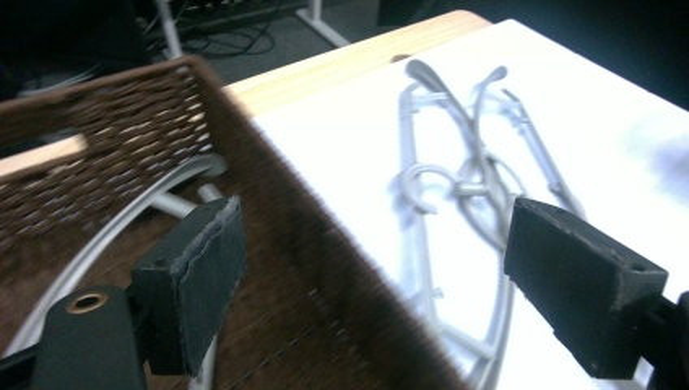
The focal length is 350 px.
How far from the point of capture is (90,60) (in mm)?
1349

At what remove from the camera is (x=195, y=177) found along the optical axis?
322 mm

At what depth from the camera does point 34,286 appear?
0.260m

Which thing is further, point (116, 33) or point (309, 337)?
point (116, 33)

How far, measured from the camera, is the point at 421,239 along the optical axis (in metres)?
0.327

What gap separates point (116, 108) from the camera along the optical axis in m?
0.250

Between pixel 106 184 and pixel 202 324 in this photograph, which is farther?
pixel 106 184

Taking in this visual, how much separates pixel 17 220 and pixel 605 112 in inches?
25.80

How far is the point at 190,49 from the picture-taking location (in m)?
1.665

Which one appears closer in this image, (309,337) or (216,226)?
(216,226)

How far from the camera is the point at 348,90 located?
17.85 inches

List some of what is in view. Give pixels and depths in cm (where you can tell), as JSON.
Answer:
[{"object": "basket wall", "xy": [122, 147], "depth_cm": 27.3}, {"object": "table hangers", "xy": [478, 195]}]

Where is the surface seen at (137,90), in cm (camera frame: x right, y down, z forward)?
(-14.9, -7.6, 25.2)

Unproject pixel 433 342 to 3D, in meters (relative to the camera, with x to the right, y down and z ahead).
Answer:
(0.038, 0.063, 0.150)

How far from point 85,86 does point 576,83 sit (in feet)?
1.958

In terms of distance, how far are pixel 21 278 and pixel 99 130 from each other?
4.99 inches

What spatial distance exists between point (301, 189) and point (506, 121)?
355 millimetres

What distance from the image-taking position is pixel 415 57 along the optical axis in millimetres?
516
